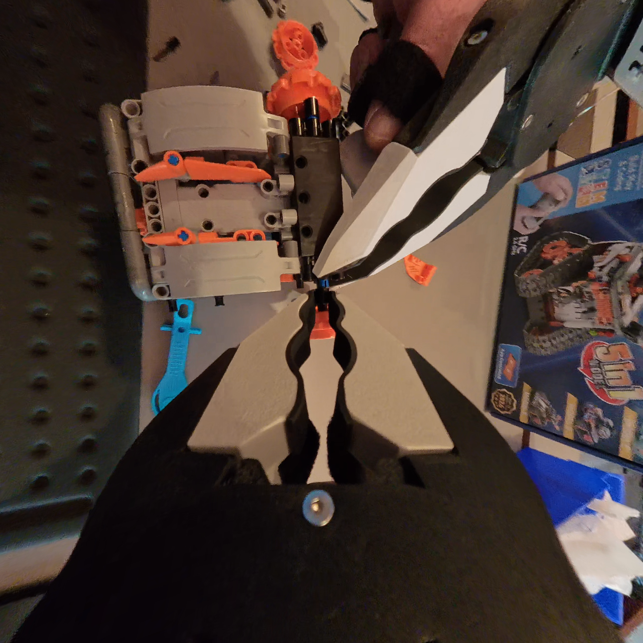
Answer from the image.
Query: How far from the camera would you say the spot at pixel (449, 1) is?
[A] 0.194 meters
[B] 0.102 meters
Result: [B] 0.102 meters
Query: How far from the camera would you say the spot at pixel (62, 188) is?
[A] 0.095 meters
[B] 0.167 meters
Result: [B] 0.167 meters
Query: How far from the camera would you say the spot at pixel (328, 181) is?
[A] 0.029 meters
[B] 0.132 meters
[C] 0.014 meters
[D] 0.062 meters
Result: [B] 0.132 meters
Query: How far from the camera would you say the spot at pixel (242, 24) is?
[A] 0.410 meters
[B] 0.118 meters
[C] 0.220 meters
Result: [C] 0.220 meters
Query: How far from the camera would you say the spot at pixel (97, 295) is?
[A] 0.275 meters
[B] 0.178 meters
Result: [B] 0.178 meters
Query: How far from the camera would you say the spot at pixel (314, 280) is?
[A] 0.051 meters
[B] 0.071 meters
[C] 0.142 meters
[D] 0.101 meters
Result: [C] 0.142 meters
